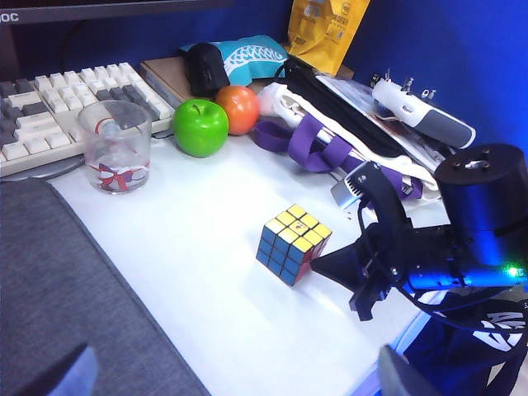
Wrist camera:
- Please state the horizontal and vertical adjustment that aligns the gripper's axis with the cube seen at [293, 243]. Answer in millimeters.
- You'd move 30 millimeters right and 155 millimeters down.
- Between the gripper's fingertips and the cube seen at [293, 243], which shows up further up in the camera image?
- In the camera image, the cube seen at [293, 243] appears further up.
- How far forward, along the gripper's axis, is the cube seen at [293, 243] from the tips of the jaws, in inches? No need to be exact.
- Looks like 10 inches.
